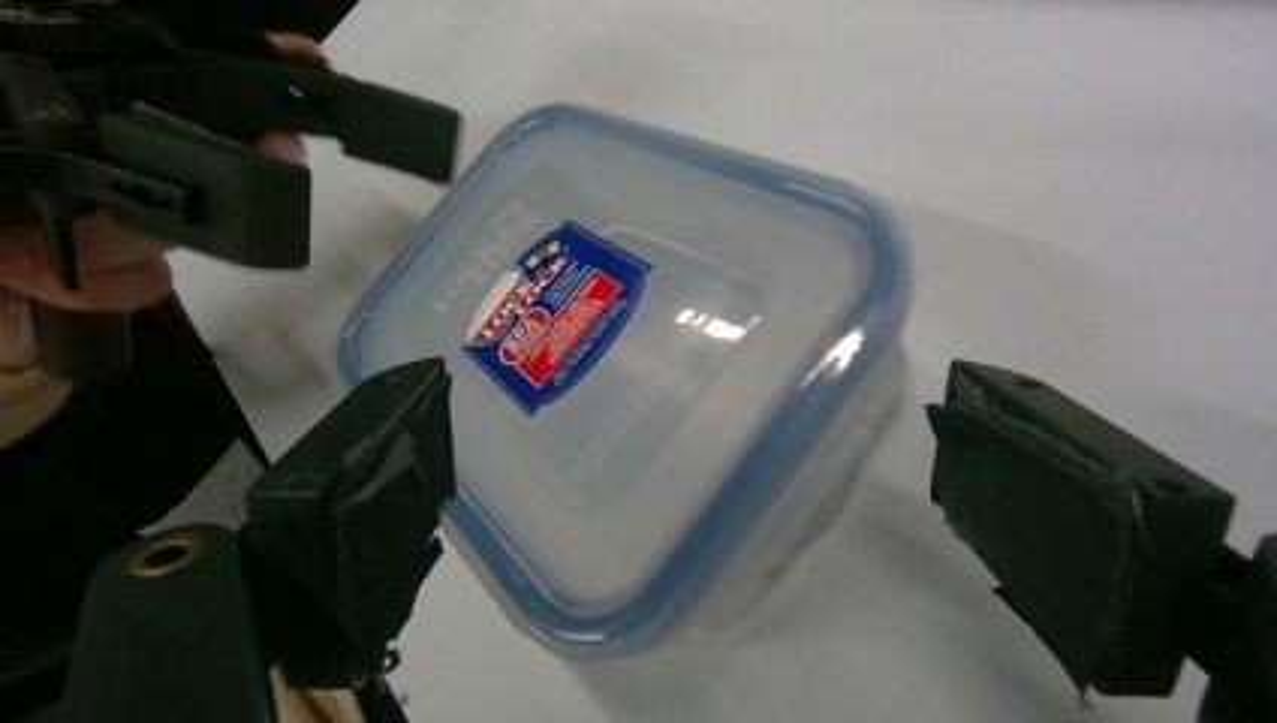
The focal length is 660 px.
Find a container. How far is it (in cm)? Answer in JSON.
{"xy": [649, 284], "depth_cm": 13.3}
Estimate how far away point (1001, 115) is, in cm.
16.8
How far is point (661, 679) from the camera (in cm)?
14.6
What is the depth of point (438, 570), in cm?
19.1
